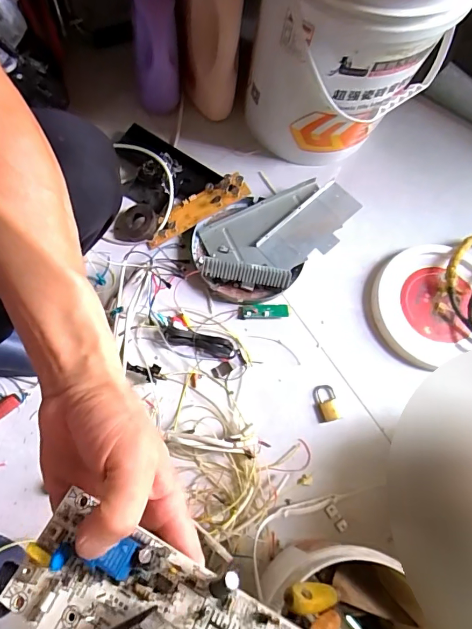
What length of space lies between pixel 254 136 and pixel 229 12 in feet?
0.697

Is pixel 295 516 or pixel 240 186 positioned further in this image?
pixel 240 186

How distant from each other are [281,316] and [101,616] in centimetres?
57.9

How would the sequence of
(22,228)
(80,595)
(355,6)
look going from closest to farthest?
(80,595)
(22,228)
(355,6)

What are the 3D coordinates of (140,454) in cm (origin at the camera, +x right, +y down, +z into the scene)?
(-5.2, 7.6, 22.6)

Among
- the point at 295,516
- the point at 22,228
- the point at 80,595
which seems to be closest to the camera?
the point at 80,595

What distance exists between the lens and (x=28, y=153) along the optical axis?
0.257 metres

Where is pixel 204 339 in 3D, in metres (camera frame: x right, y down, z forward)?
(-0.059, 0.045, 0.738)

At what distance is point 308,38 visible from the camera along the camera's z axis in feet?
1.993

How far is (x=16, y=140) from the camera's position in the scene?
251mm

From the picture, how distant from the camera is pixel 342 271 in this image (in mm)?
777

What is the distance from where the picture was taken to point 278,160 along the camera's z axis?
0.871 m

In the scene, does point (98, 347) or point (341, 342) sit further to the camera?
point (341, 342)

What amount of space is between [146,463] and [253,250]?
596 mm

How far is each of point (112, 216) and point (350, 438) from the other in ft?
1.780

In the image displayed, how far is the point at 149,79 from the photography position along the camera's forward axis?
897 mm

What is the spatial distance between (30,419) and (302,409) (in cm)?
44.8

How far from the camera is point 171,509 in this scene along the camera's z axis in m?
0.253

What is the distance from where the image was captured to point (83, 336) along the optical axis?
0.266 meters

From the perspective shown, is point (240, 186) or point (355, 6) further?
point (240, 186)

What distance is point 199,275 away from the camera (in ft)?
2.473

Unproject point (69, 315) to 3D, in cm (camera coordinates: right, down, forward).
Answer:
(-10.8, 0.1, 26.5)

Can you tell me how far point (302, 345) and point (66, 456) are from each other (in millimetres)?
548
